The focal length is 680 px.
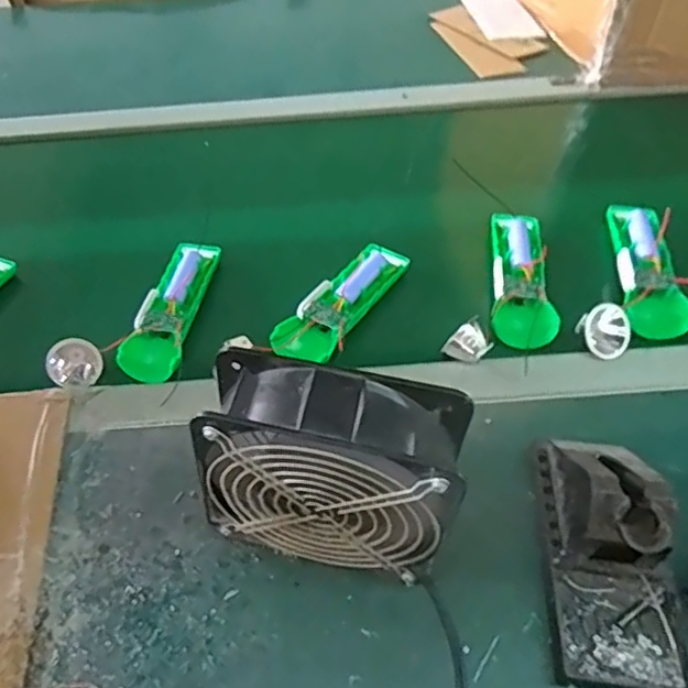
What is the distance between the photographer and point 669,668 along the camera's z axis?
16.86 inches

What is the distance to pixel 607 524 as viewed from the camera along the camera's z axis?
429 mm

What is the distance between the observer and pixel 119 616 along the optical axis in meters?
0.411

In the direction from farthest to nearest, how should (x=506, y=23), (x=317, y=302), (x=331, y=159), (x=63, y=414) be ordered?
(x=506, y=23) > (x=331, y=159) > (x=317, y=302) > (x=63, y=414)

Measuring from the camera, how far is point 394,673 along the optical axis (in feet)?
1.369

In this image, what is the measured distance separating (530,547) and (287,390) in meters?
0.205

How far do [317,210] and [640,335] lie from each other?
320mm

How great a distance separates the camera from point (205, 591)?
1.412 ft

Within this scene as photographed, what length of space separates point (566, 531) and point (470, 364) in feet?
0.493

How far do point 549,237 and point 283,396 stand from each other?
67.0 centimetres

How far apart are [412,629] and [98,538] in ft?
0.687

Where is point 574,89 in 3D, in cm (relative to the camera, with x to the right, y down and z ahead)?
(26.7, -30.4, 84.6)

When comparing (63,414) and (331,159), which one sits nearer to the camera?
(63,414)

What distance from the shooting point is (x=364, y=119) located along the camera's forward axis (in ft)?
2.654

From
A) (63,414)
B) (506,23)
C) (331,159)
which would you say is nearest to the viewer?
(63,414)

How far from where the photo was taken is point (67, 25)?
923mm

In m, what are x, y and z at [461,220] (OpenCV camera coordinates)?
(0.130, -0.143, 0.801)

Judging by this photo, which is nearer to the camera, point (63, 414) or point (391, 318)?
point (63, 414)

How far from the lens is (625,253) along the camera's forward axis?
0.633 m

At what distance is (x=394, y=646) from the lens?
427 mm

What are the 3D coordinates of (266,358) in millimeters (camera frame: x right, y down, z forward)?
(-46, 8, 390)

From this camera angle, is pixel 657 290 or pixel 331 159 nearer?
pixel 657 290

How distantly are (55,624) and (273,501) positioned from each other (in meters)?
0.156
